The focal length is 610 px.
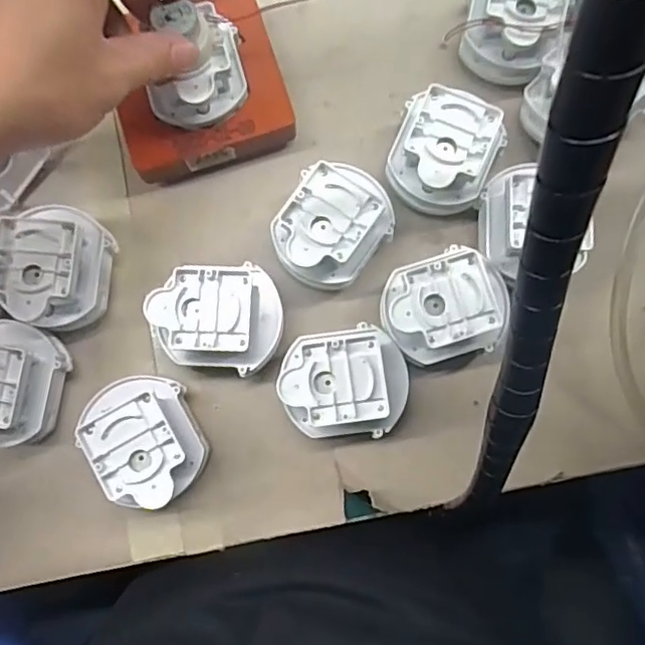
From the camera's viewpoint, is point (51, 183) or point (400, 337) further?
point (51, 183)

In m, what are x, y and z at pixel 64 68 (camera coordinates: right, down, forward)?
(-0.106, -0.104, 0.251)

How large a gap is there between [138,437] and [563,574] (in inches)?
31.23

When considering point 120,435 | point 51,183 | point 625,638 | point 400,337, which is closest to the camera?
point 120,435

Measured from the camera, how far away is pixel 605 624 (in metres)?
0.864

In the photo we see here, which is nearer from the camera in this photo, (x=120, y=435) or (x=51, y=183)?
(x=120, y=435)

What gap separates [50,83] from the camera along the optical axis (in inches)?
9.77

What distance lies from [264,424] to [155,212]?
0.489 ft

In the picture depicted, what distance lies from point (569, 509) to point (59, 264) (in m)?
0.809

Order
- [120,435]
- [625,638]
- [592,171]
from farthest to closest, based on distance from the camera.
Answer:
[625,638], [120,435], [592,171]

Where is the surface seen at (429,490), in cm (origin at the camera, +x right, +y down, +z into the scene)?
(6.2, 9.7, 35.3)

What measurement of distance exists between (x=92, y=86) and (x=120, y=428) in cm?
16.5

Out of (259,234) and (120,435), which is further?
(259,234)

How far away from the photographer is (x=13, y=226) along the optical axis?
1.089 feet

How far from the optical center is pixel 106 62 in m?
0.266

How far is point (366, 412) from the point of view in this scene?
1.044ft

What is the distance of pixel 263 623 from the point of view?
293 mm

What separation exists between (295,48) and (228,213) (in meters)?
0.120

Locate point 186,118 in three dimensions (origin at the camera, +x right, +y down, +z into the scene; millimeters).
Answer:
(-80, -120, 360)

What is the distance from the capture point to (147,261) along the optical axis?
371 mm

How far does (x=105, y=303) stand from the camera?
1.187 feet

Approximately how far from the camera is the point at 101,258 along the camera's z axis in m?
0.352

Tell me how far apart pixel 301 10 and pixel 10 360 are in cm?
28.3
